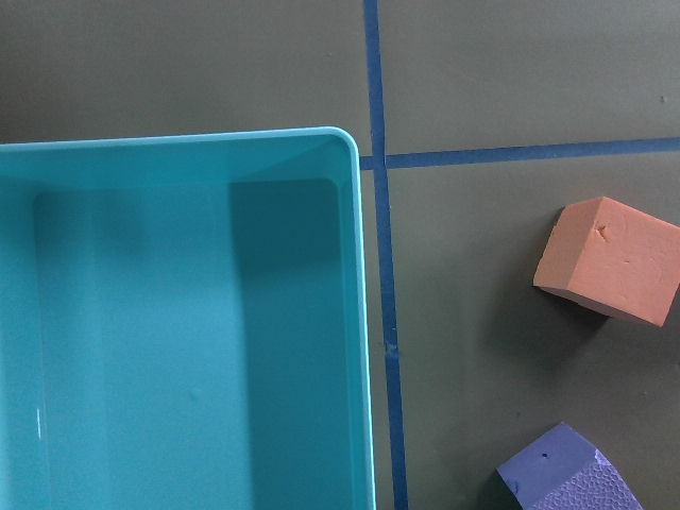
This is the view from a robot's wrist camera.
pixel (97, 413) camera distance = 14.1 in
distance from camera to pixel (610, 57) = 14.1 in
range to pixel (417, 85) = 14.1 in
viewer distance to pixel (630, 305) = 11.8 in
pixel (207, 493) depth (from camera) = 14.1 in
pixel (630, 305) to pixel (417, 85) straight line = 8.0 in
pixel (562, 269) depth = 12.4 in
